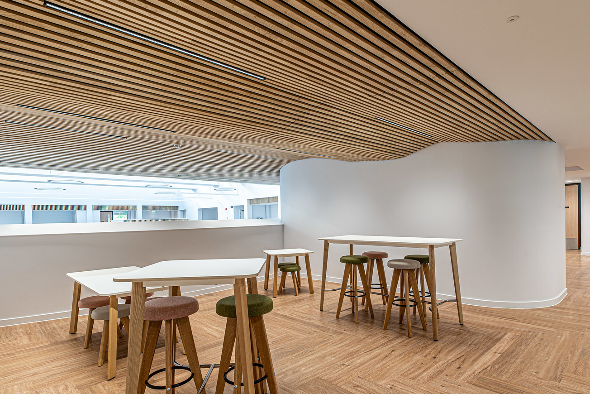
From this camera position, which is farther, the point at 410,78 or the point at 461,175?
the point at 461,175

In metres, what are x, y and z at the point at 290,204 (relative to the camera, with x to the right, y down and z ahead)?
(-0.10, 0.17, 8.21)

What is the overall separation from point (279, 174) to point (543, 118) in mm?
5783

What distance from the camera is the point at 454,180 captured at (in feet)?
18.5

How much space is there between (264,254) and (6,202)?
7824mm

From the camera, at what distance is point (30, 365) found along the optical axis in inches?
135

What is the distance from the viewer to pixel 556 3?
1882 millimetres

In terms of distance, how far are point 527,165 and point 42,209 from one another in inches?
500

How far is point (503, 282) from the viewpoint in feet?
17.2

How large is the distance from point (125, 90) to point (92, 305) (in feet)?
7.59

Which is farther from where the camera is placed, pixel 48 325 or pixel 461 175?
pixel 461 175

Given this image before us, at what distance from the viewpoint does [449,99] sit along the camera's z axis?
11.2 feet

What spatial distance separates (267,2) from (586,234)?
41.0 ft

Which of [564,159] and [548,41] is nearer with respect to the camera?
[548,41]

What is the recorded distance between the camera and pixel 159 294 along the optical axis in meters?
6.05

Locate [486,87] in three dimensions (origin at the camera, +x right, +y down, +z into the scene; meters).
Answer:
(1.61, -0.92, 3.09)

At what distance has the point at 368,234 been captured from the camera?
6737mm

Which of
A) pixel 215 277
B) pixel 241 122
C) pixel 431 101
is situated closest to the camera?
pixel 215 277

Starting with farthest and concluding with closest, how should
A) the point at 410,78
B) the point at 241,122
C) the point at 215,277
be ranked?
the point at 241,122 > the point at 410,78 > the point at 215,277

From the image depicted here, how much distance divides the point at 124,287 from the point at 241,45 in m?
2.33

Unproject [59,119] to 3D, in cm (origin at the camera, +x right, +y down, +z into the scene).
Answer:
(-257, -84, 407)

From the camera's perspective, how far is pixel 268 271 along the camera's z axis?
6.89m

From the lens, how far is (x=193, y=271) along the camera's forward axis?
86.0 inches
